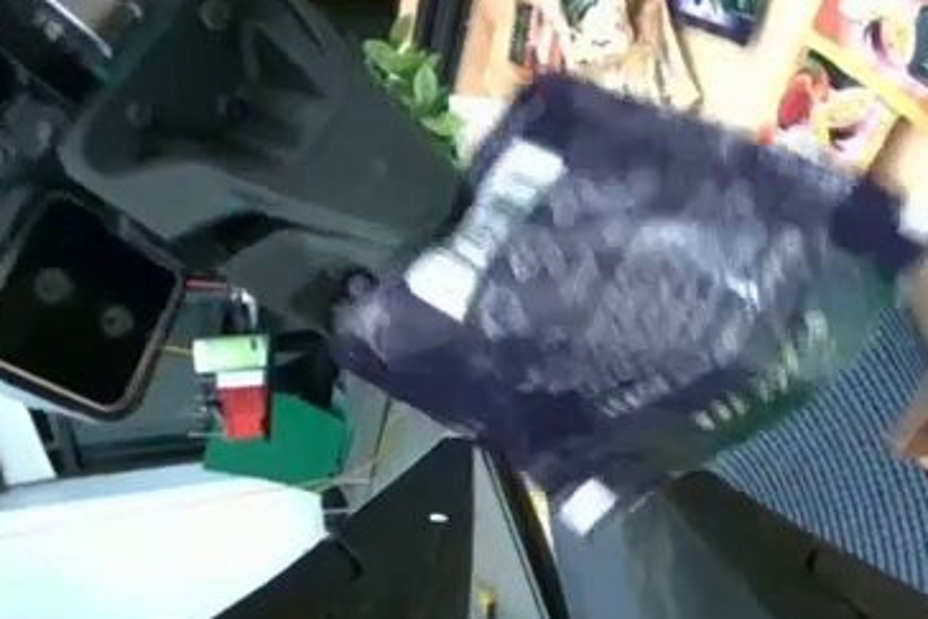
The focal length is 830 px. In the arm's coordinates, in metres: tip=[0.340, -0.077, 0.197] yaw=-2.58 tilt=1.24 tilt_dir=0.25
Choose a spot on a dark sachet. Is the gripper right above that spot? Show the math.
Dark sachet: at (656, 284)
Spot straight below the gripper: (582, 467)
Offset right in the picture ~ -0.003 m
Offset up in the picture ~ 0.024 m
Picture right, in the arm's axes = (cos(yaw), sin(yaw)) = (cos(-2.58), sin(-2.58)) = (-0.846, -0.533)
Picture up, in the arm's axes = (-sin(yaw), cos(yaw)) = (0.533, -0.846)
Move = offset right * picture right + offset up * picture up = -0.003 * (-0.846, -0.533) + 0.024 * (0.533, -0.846) = (0.015, -0.019) m
New position = tip + move = (0.340, -0.077) + (0.015, -0.019) = (0.355, -0.096) m
Length of the move = sqrt(0.015**2 + (-0.019)**2) = 0.024 m
Lined up (within 0.02 m)? 0.024 >= 0.02, so no
